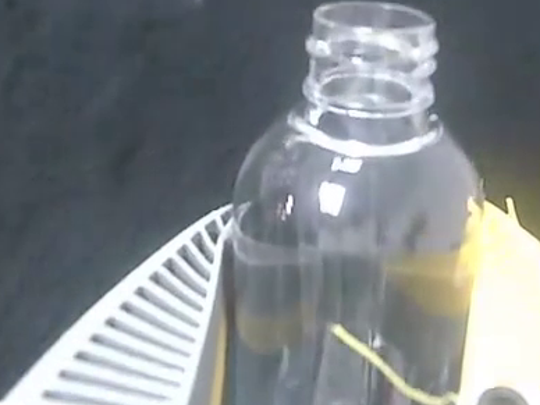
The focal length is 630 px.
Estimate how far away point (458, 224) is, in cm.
10.1
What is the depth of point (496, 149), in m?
0.285
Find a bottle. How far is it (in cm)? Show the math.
Position in the image: (355, 191)
Opposite edges: (233, 228), (476, 228)
Span in the image = 476 - 233 = 243 px
Physical span ≈ 4.0 cm
Depth = focal length * physical span / span in the image = 630 * 4.0 / 243 = 10.4 cm
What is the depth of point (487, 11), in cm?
34.2
